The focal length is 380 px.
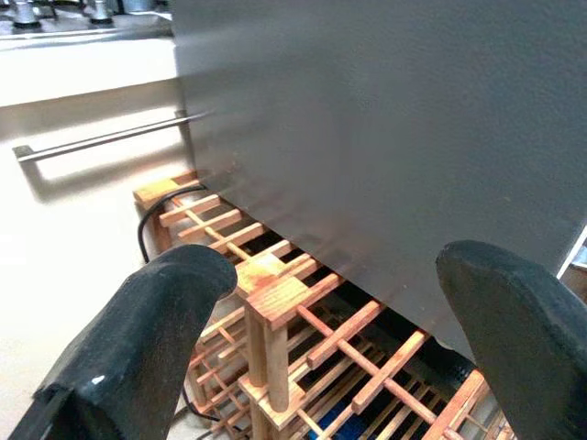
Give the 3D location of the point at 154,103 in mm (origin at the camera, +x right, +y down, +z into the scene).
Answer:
(-173, -145, 457)

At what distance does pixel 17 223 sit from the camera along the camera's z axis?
0.41 m

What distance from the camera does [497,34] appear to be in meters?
0.19

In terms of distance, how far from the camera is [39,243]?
44.1cm

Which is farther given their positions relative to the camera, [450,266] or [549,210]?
[549,210]

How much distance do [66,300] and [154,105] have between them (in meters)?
0.28

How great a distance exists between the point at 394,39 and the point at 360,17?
29mm

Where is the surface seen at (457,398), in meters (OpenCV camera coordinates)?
(0.117, 0.128, 0.275)

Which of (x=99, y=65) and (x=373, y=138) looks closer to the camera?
(x=373, y=138)

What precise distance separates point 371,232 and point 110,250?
0.37m

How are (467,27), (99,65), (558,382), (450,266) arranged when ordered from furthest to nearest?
(99,65), (467,27), (450,266), (558,382)

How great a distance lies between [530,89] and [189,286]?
0.632ft

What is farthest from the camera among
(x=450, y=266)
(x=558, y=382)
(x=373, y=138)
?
(x=373, y=138)

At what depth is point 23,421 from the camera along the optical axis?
5.4 centimetres

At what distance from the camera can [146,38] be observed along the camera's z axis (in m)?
0.45

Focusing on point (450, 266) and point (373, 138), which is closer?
point (450, 266)

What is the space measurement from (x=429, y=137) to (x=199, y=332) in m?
0.20

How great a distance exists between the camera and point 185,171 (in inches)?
20.86

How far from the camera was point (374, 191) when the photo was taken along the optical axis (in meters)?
0.29

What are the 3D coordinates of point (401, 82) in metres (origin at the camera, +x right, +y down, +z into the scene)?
(0.066, -0.089, 0.238)

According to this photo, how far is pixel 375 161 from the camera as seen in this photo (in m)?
0.28

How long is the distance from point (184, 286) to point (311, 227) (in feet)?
0.96

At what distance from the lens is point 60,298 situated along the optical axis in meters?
0.49
